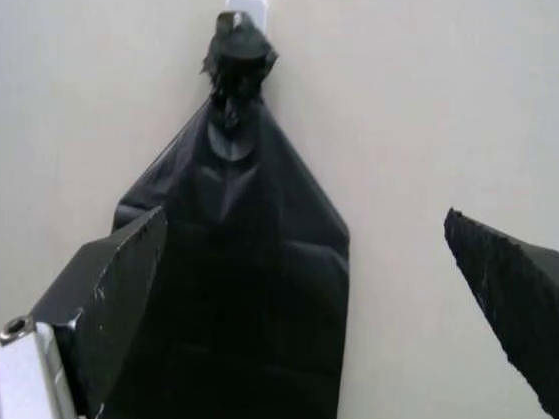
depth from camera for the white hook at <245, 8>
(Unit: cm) The estimated depth of the white hook at <245, 8> from the camera is 38.1 centimeters.
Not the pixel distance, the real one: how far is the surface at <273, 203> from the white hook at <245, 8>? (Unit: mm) The 3D distance between the surface at <273, 203> and the white hook at <245, 8> comes to 175 millimeters.
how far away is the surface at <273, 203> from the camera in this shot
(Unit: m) The distance between the lens and the surface at <273, 203> is 0.380 meters.
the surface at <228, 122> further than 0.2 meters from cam yes
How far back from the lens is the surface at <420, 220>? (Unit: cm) The surface at <420, 220> has a depth from the camera of 37.7 centimeters.
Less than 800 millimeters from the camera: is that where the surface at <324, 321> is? yes
